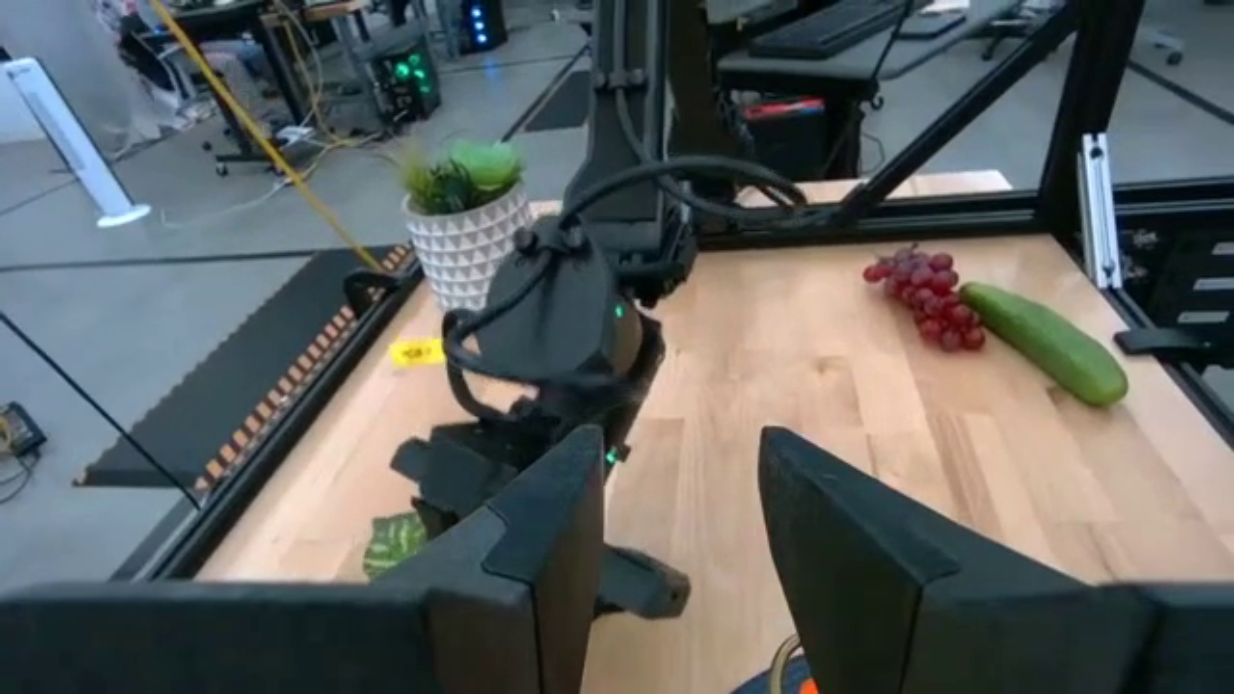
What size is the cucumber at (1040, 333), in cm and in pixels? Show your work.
Real size: about 15.2 cm
Edges: (973, 281), (1121, 396)
Size in the image = sqrt((1121 - 973)^2 + (396 - 281)^2) = 187 px
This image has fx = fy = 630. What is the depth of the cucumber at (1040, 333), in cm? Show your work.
Depth = focal length * real size / size in the image = 630 * 15.2 / 187 = 51.2 cm
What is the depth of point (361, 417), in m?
0.584
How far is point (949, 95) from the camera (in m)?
3.567
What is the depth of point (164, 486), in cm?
186.8
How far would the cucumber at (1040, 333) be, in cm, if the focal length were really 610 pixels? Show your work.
Depth = focal length * real size / size in the image = 610 * 15.2 / 187 = 49.6 cm
